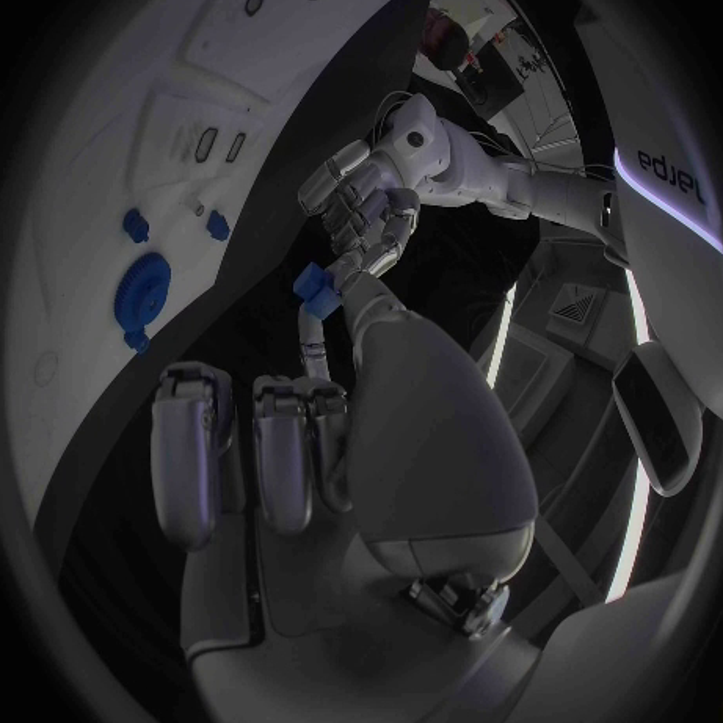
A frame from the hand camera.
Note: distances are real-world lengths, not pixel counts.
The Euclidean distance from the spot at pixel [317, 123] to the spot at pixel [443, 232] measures ninety-seven centimetres.
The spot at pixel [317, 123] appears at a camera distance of twenty-two centimetres.
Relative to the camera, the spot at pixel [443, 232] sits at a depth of one hundred one centimetres.
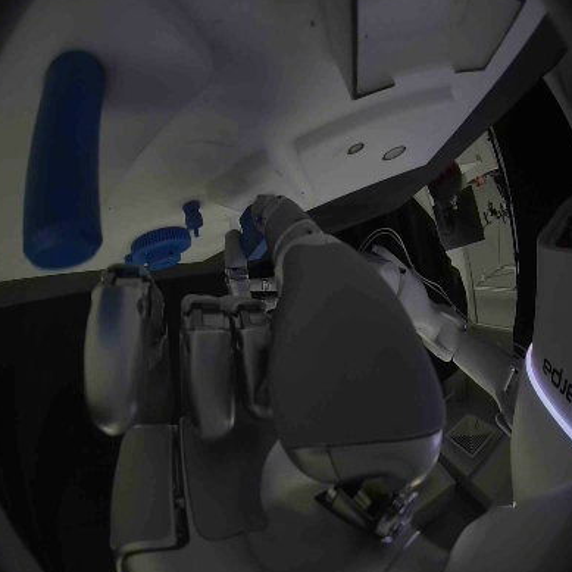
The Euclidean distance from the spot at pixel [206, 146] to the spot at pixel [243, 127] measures two centimetres.
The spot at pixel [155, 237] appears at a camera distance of fifteen centimetres.
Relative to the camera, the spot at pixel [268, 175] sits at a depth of thirteen centimetres.
